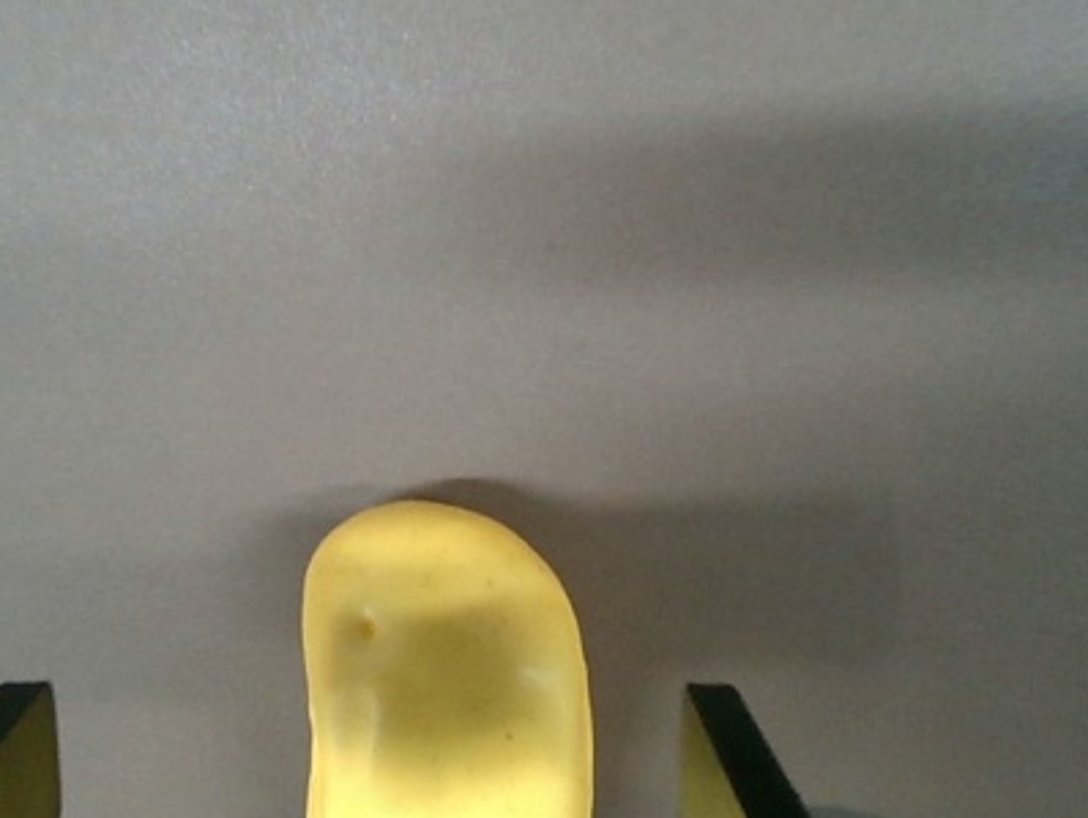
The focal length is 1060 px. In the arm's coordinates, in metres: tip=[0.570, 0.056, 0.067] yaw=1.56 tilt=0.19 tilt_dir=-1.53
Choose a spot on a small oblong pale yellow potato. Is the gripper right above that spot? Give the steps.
Small oblong pale yellow potato: pixel (449, 781)
Spot straight below the gripper: (403, 693)
Offset right in the picture ≈ 0.008 m
Offset up in the picture ≈ -0.015 m
Picture right, in the arm's axes = (cos(yaw), sin(yaw)) = (cos(1.56), sin(1.56)) = (0.011, 1.000)
Picture up, in the arm's axes = (-sin(yaw), cos(yaw)) = (-1.000, 0.011)
Move = offset right · picture right + offset up · picture up = 0.008 · (0.011, 1.000) + (-0.015) · (-1.000, 0.011) = (0.015, 0.008) m
New position = tip + move = (0.570, 0.056) + (0.015, 0.008) = (0.585, 0.064) m
Distance to move = √(0.015² + 0.008²) = 0.017 m
Lined up (within 0.02 m)? 0.017 < 0.02, so yes
